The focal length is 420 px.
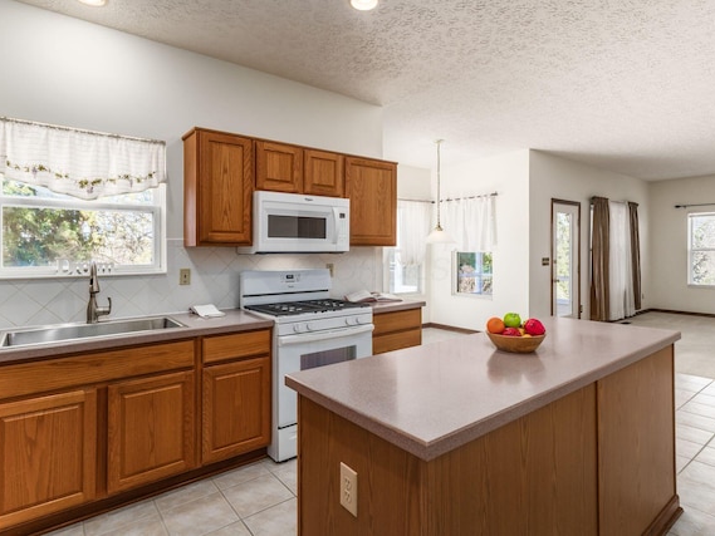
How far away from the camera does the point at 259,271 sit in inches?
127

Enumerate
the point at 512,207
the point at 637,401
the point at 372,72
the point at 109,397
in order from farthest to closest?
the point at 512,207
the point at 372,72
the point at 109,397
the point at 637,401

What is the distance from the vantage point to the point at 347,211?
3.38 m

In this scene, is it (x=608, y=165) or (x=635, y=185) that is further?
(x=635, y=185)

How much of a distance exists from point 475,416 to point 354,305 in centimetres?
218

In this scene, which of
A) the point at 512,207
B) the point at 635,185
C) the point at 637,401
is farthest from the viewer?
the point at 635,185

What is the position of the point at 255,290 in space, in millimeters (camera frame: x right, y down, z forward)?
(-771, 172, 3198)

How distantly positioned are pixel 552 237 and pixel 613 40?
368 cm

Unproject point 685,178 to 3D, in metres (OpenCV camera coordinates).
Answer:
(6.50, -1.77, 8.06)

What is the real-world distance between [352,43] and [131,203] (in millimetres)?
1886

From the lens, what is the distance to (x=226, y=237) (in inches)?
113

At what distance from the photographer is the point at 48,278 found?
8.27ft

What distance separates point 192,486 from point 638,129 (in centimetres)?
574

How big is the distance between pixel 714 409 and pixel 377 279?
3111mm

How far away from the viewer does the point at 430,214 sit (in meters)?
7.13

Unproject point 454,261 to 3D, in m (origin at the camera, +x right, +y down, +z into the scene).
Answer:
(1.62, -0.10, 6.91)

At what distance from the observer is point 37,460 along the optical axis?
198 cm

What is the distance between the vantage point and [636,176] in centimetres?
790

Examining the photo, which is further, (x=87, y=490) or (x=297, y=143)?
(x=297, y=143)

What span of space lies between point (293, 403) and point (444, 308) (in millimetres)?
4709

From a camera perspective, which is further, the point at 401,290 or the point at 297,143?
the point at 401,290

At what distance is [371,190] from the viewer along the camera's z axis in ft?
12.0

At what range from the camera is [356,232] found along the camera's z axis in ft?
11.7
